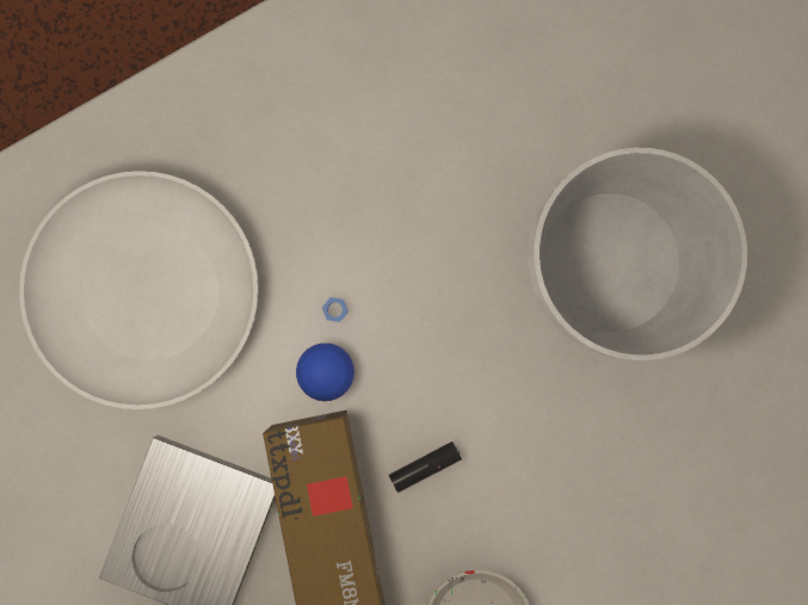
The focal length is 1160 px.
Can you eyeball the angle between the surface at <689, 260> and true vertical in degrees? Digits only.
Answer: 19
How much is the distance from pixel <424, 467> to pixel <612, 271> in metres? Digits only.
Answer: 0.188
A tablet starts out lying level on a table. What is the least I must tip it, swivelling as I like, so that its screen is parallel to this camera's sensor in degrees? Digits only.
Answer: 2
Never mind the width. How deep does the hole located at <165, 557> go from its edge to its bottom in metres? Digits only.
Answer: 0.010
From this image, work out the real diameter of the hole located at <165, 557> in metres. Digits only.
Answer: 0.046
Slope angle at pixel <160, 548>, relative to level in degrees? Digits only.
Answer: 0
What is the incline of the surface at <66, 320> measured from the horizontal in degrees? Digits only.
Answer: 35
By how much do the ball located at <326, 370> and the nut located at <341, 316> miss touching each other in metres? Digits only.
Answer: 0.017
